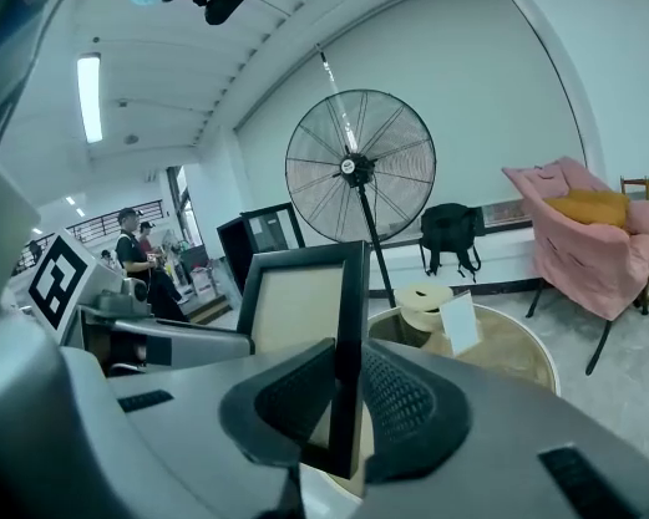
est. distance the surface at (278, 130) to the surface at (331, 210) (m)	1.73
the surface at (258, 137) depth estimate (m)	2.23
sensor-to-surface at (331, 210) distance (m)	0.98
